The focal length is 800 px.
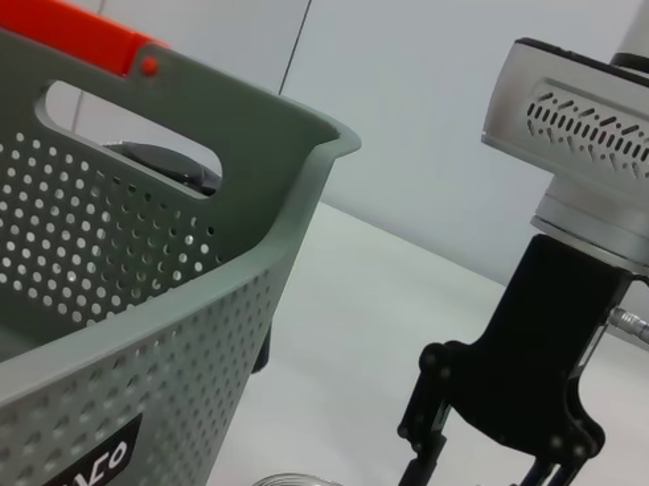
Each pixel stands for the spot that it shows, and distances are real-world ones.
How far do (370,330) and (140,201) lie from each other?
11.46 inches

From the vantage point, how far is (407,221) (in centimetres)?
92.9

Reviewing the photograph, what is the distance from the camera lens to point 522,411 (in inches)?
13.91

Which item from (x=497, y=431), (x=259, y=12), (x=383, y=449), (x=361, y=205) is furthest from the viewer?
(x=361, y=205)

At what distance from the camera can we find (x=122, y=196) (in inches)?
15.95

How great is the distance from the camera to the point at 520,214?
34.92 inches

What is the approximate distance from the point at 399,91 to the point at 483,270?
0.220 meters

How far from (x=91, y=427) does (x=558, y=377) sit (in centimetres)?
20.7

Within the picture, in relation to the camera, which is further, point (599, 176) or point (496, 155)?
point (496, 155)

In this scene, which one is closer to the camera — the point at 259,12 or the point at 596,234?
the point at 596,234

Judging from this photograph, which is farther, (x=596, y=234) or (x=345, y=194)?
(x=345, y=194)

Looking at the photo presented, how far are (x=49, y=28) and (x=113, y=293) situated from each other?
0.455 feet

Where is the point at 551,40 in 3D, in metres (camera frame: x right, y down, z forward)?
(0.228, -0.205, 0.831)

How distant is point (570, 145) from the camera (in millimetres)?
315

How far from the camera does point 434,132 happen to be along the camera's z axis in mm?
893

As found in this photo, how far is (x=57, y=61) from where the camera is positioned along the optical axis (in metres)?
0.404

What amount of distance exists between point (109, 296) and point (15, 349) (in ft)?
0.220

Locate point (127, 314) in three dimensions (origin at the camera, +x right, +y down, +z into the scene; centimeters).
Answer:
(-5.2, 1.9, 21.1)

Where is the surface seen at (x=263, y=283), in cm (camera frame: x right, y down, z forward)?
(-2.3, 1.5, 29.8)

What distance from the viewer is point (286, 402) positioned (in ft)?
1.643

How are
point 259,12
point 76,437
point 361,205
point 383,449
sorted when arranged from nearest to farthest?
1. point 76,437
2. point 383,449
3. point 259,12
4. point 361,205

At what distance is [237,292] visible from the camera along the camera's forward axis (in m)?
0.273

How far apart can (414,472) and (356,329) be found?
0.232 m
